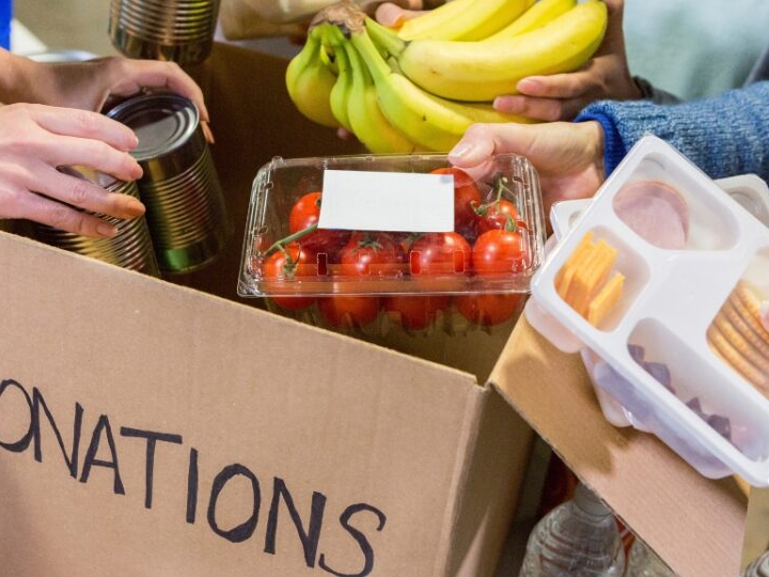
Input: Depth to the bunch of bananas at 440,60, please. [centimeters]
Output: The bunch of bananas at 440,60 has a depth from the camera of 96 centimeters.
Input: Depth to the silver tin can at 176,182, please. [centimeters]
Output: The silver tin can at 176,182 has a depth from the camera of 94 centimeters.
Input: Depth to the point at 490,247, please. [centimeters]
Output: The point at 490,247 has a depth from the camera of 84 centimeters.
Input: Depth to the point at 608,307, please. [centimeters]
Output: The point at 608,307 has a depth from the camera of 73 centimeters.
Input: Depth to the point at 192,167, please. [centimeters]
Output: The point at 192,167 has a depth from the camera of 95 centimeters.
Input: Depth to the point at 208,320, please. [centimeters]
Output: The point at 208,320 has a depth from the camera of 78 centimeters.
